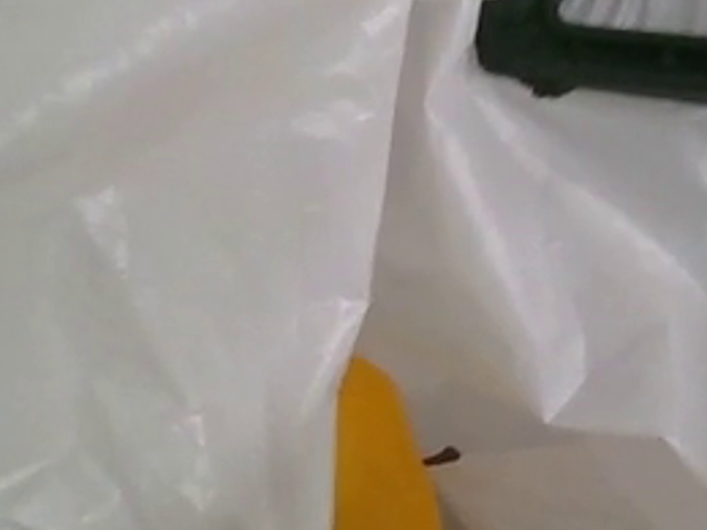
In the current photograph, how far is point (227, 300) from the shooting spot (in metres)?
0.153

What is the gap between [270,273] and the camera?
0.508 ft

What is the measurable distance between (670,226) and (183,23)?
9.1 cm

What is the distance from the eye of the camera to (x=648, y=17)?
17.2cm

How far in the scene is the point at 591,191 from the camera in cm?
18.1

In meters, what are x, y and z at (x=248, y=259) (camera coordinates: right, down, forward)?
(-0.015, -0.001, 0.153)

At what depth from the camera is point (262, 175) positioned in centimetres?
15.1

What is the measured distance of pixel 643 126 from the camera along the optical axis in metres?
0.177

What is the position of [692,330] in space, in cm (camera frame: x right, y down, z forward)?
(5.9, 1.1, 18.2)

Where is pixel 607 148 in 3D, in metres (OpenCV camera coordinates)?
(0.044, -0.020, 0.179)

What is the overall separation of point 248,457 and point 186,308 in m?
0.024

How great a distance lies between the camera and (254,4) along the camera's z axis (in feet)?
0.458

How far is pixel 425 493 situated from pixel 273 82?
197mm

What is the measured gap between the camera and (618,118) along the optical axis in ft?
0.583

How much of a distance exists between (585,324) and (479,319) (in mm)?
19

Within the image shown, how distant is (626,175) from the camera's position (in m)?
0.180

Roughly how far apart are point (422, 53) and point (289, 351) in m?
0.051

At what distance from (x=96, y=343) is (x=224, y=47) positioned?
0.044 m
